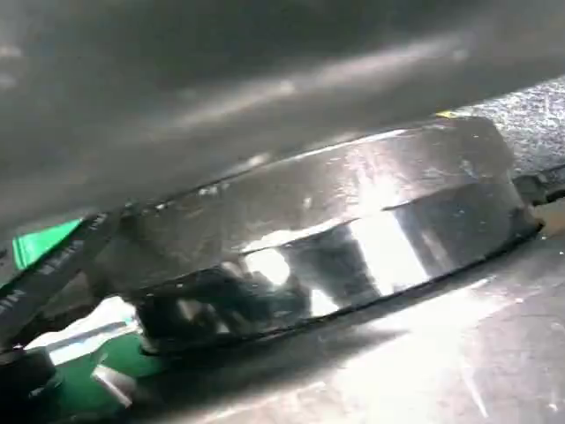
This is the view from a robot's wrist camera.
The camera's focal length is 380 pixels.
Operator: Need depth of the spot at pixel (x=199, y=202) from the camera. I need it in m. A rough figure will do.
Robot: 0.08
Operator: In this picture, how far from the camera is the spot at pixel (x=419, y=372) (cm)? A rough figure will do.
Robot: 6
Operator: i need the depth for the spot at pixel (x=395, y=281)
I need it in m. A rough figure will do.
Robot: 0.07
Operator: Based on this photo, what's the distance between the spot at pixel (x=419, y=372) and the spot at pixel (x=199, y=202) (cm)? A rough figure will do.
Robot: 5
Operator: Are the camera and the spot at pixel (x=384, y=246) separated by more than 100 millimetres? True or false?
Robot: false
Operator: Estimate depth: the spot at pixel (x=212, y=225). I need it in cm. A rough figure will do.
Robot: 8
